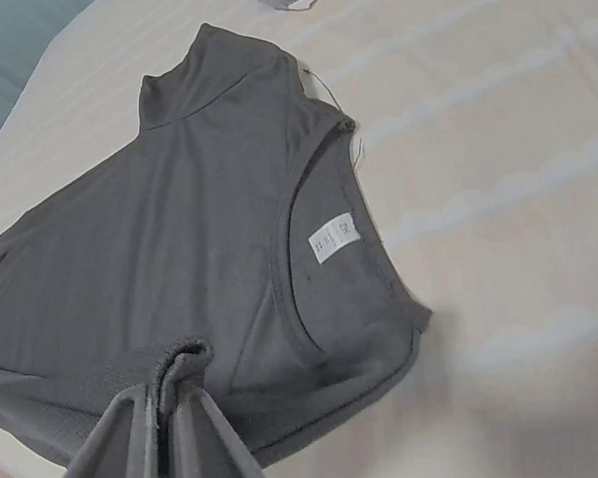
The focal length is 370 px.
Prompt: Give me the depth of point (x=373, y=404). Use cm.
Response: Approx. 19.1 cm.

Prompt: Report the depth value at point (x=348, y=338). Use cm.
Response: Approx. 20.3 cm.

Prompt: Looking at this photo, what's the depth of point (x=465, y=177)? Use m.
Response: Approx. 0.222 m.

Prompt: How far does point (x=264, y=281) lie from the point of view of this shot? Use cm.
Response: Approx. 24.5 cm.

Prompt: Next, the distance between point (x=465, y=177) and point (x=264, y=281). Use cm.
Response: Approx. 13.7 cm.

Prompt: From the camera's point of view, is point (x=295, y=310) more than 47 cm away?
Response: No.

